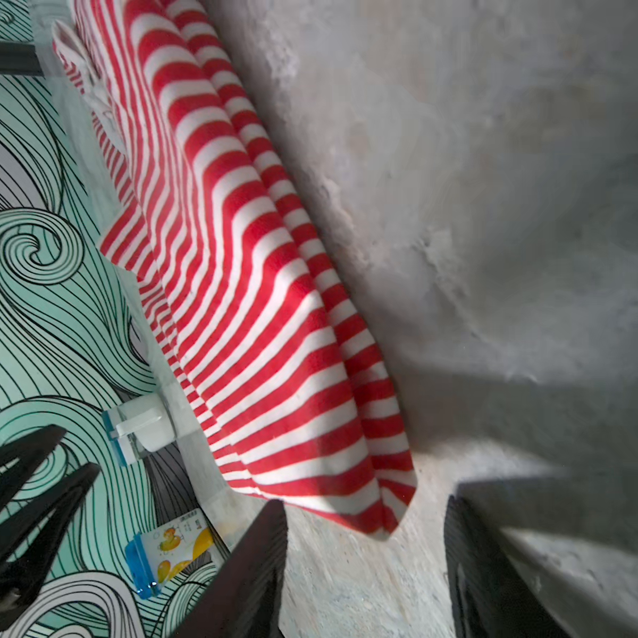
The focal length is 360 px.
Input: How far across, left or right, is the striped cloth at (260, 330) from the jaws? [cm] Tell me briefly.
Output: Looks like 2.9 cm to the left.
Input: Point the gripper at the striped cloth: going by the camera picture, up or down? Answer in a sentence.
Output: Move the hand up.
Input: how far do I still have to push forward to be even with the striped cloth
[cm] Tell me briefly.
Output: 3.2 cm from the fingertips.
